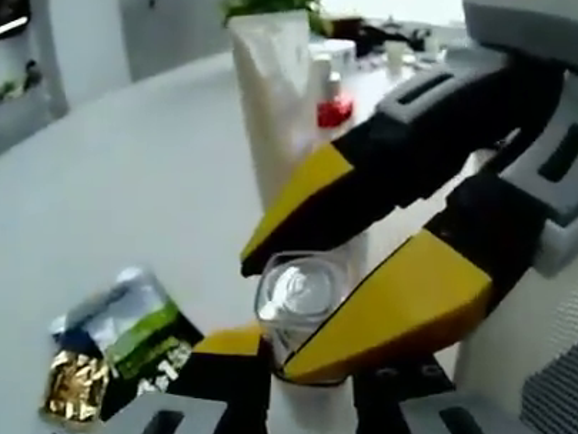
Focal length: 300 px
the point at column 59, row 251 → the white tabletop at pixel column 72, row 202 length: 11 centimeters.
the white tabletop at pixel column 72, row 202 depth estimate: 36 centimeters.
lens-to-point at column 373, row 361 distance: 6 centimeters.
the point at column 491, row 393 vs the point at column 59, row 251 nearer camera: The point at column 491, row 393.
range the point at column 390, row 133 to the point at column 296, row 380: 8 centimeters.
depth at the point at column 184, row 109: 62 centimeters.
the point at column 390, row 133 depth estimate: 9 centimeters.
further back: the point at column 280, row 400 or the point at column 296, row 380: The point at column 280, row 400.
